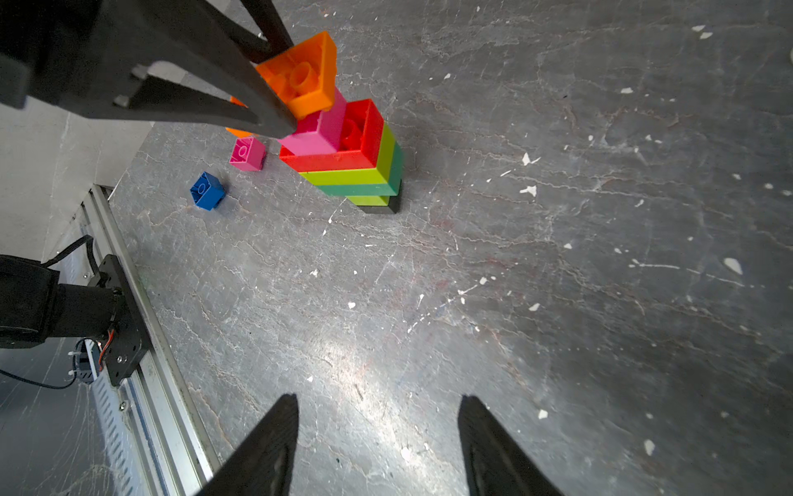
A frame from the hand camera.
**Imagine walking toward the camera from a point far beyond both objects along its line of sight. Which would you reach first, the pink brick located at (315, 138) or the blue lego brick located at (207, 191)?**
The blue lego brick

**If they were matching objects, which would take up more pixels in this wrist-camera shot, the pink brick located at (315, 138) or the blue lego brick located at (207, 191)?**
The pink brick

